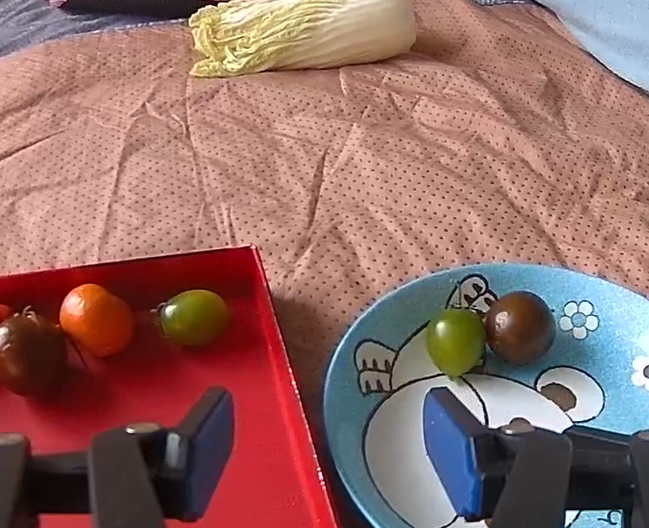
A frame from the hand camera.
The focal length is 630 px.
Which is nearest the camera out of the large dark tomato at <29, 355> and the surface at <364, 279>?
Going with the large dark tomato at <29, 355>.
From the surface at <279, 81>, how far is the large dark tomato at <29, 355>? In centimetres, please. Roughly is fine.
Roughly 33 centimetres.
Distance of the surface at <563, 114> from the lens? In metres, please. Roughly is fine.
About 0.51 metres from the camera.
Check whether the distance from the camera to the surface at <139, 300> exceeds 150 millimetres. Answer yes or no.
Yes
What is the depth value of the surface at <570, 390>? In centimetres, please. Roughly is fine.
It's about 30 centimetres away.
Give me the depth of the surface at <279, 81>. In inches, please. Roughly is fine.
I'd say 20 inches.
